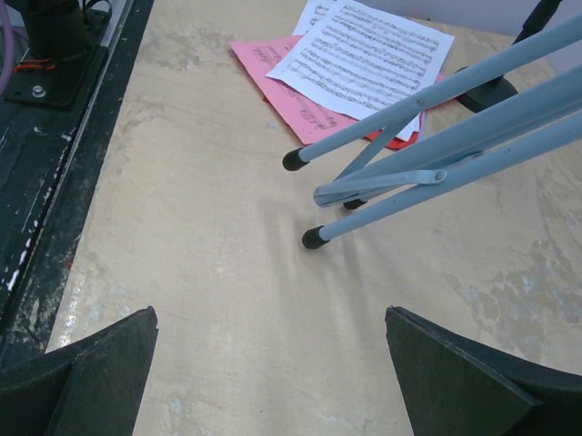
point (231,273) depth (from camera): 36.8 cm
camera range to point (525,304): 41.7 cm
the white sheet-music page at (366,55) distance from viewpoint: 62.0 cm
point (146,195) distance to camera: 39.9 cm
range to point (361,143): 50.7 cm
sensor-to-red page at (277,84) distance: 53.6 cm
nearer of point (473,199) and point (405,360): Point (405,360)
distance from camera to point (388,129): 30.5 cm
